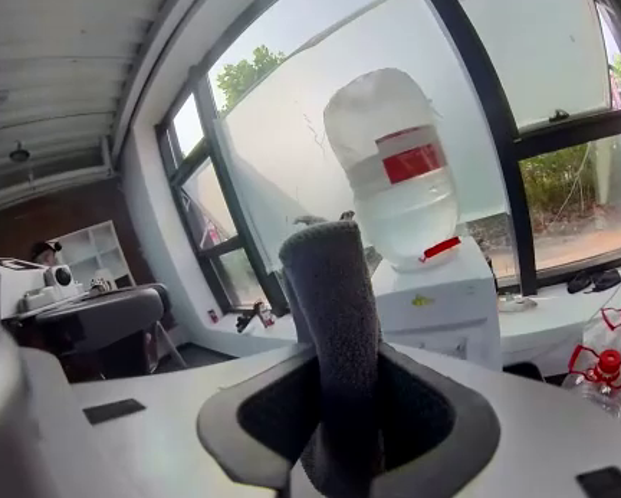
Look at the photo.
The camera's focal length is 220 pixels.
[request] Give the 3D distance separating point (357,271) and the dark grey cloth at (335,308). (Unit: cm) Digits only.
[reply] 1.8
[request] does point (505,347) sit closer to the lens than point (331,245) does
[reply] No
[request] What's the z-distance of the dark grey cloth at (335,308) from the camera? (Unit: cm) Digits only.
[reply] 8.6
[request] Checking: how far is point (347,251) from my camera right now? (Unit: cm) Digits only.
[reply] 9.0
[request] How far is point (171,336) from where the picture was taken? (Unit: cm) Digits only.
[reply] 293.7
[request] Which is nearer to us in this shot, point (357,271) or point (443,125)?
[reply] point (357,271)
